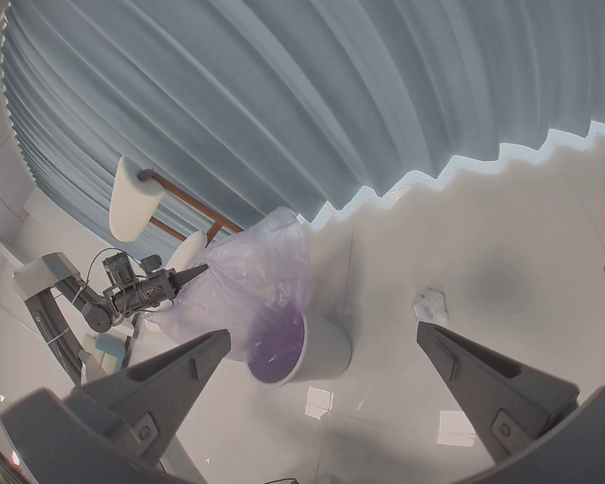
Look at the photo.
range to the point at column 394, row 144 - 62 cm
farther object (the point at column 364, row 386 | the point at column 325, row 189) - The point at column 325, row 189
direct distance the point at column 364, row 386–the point at column 488, row 291 - 41 cm
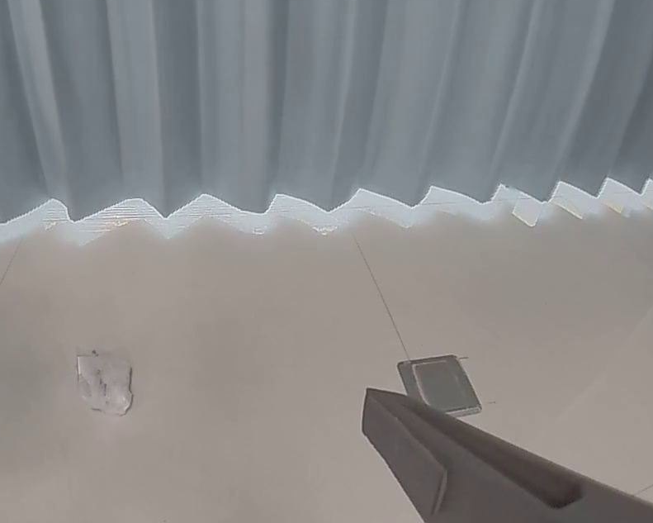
range to the point at column 318, row 233 - 106 cm
farther object (the point at column 412, row 197 | the point at column 262, row 301) - The point at column 412, row 197
direct distance the point at column 262, row 301–the point at column 412, row 197 - 52 cm
